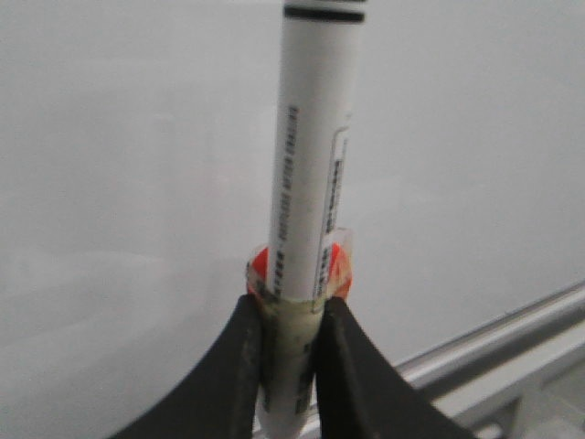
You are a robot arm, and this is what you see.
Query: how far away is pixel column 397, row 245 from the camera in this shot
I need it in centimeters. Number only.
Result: 18.7
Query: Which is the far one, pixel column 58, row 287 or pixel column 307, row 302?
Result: pixel column 58, row 287
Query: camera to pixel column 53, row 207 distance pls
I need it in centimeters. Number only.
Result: 11.3
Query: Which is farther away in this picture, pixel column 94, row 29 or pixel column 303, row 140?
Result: pixel column 94, row 29
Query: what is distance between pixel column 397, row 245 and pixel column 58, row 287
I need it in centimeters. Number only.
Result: 12.5
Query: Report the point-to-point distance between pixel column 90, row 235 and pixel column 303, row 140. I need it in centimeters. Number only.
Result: 7.1
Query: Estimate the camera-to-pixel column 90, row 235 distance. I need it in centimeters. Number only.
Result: 12.0
